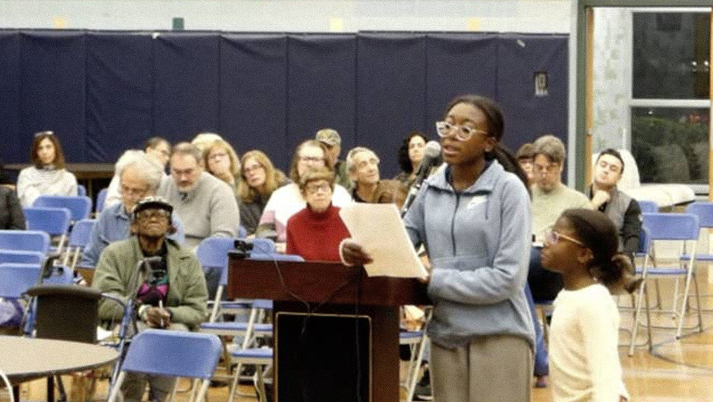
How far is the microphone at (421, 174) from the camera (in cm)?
610.9
